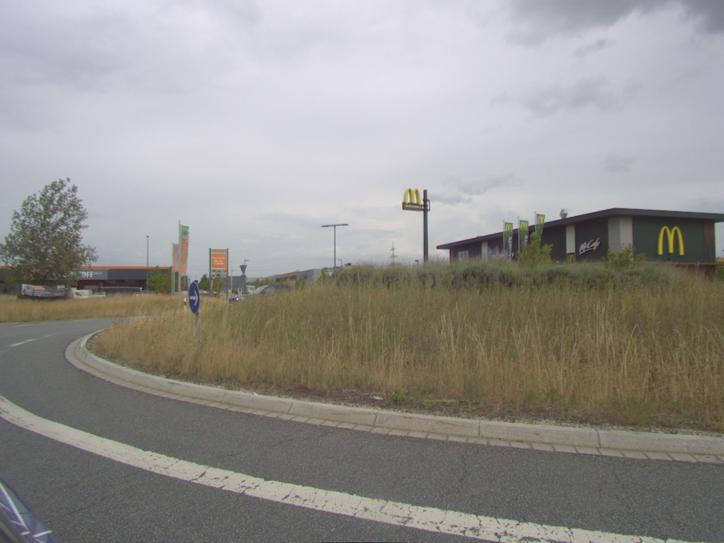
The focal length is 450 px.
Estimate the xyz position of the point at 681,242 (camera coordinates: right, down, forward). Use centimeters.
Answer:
(3424, -298, 4820)

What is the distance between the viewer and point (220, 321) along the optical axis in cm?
1165

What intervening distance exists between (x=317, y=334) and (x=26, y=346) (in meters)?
7.38

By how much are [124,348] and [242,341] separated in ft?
7.45

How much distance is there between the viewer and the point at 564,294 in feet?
31.0

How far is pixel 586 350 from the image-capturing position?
22.0ft

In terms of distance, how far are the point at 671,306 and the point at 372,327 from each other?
20.7 ft

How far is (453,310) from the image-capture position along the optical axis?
902cm

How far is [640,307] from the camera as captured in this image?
8019 mm

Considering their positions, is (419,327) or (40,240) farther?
(40,240)

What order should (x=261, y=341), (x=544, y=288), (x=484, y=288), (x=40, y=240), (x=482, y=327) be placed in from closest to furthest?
(x=482, y=327), (x=261, y=341), (x=544, y=288), (x=484, y=288), (x=40, y=240)

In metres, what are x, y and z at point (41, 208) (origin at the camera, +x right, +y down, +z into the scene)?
(-27.14, -5.14, 38.31)

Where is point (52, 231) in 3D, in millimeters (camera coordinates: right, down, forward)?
(-26293, -3313, 38467)

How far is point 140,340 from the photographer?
9.20 metres

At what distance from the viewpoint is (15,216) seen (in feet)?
121

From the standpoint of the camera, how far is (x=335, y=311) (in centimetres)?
1016

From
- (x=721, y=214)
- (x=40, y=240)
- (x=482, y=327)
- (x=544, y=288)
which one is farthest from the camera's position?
(x=721, y=214)

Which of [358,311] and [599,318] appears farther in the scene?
[358,311]

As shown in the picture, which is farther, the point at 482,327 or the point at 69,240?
the point at 69,240

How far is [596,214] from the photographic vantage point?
47.2 meters

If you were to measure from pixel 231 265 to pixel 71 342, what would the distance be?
186 feet

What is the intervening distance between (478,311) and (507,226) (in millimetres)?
52514

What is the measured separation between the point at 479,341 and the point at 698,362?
2.88 metres
